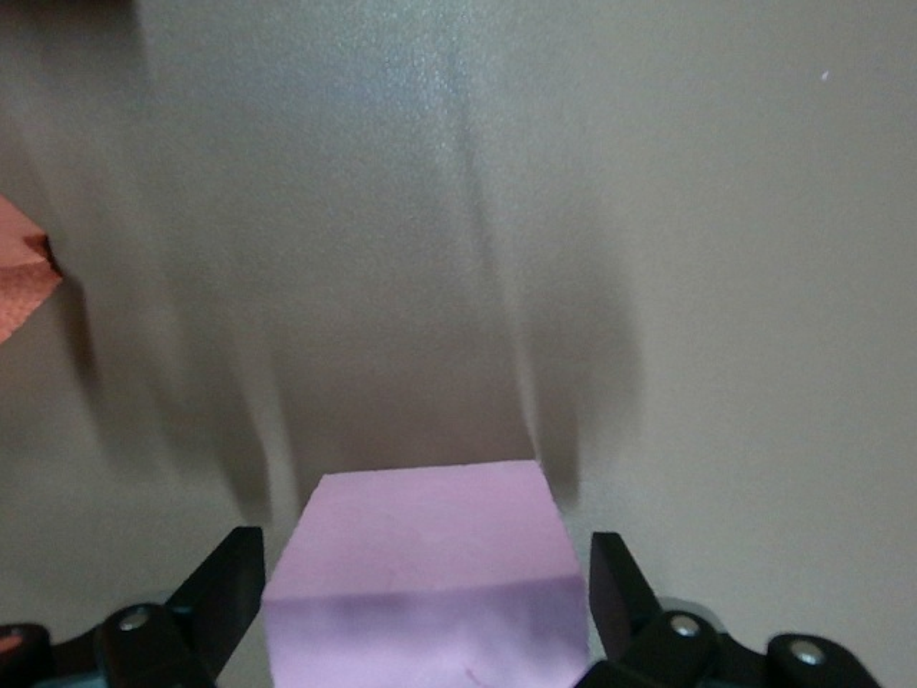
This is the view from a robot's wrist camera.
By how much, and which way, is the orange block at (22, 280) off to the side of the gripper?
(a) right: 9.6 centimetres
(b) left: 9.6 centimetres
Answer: b
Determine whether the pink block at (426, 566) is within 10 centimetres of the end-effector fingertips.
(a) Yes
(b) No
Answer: a
